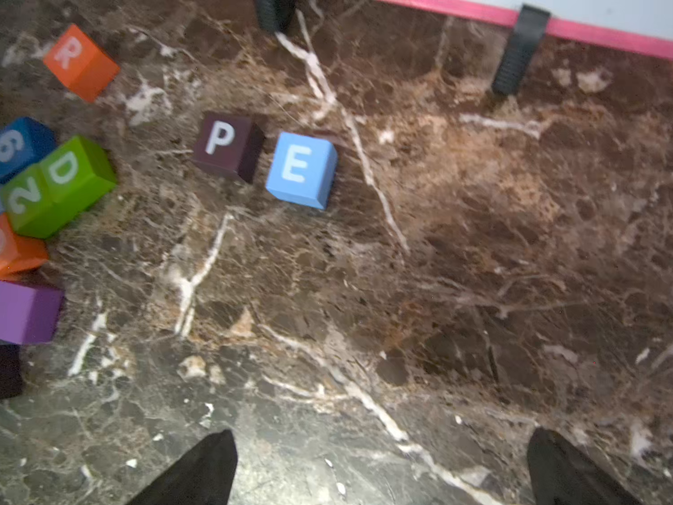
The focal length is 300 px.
The alignment correction needed for the cube at [229, 143] in the gripper's own frame is 0.08 m left and 0.08 m up.
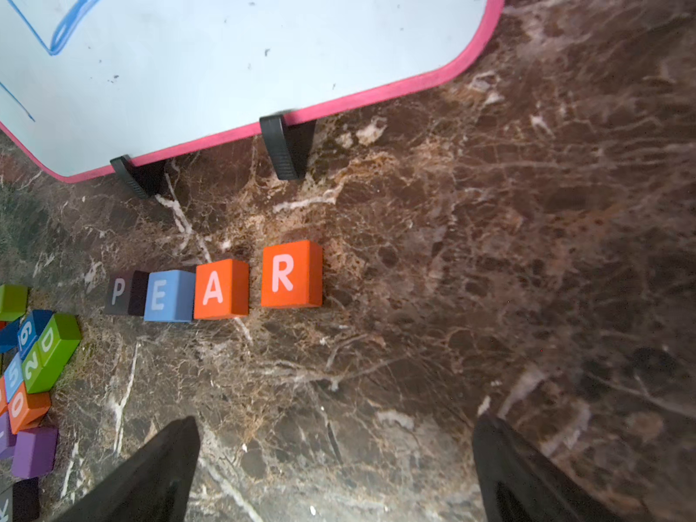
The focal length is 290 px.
The alignment correction needed for the purple block at [34, 457] in the gripper's own frame is 0.23 m left and 0.14 m down.
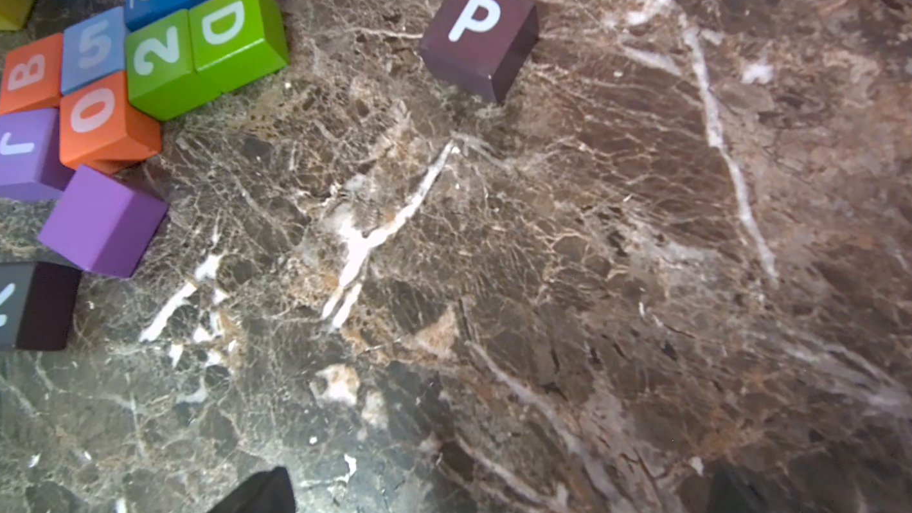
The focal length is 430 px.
The alignment correction needed for the cube at [17, 308] in the gripper's own frame is 0.17 m left and 0.00 m up.
